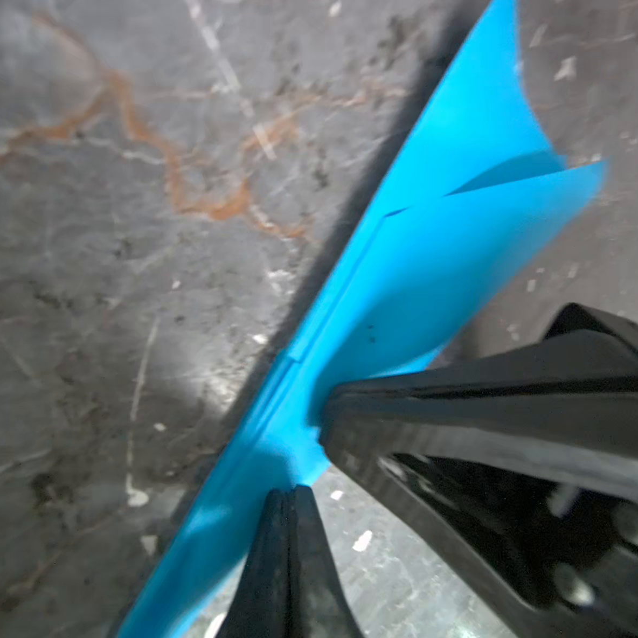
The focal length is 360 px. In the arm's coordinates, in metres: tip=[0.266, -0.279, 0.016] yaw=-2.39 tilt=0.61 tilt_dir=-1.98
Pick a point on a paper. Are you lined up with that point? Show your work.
Paper: pixel (417, 268)
Going straight down, the gripper lands at: (276, 503)
Offset right in the picture ≈ 0.046 m
Offset up in the picture ≈ 0.057 m
Picture right, in the arm's axes = (cos(yaw), sin(yaw)) = (cos(-2.39), sin(-2.39)) = (-0.731, -0.683)
Picture up, in the arm's axes = (-sin(yaw), cos(yaw)) = (0.683, -0.731)
Move = offset right · picture right + offset up · picture up = 0.046 · (-0.731, -0.683) + 0.057 · (0.683, -0.731) = (0.005, -0.073) m
New position = tip + move = (0.266, -0.279) + (0.005, -0.073) = (0.271, -0.352) m
Length of the move = √(0.005² + (-0.073)²) = 0.073 m
Lined up (within 0.02 m)? 0.073 ≥ 0.02, so no
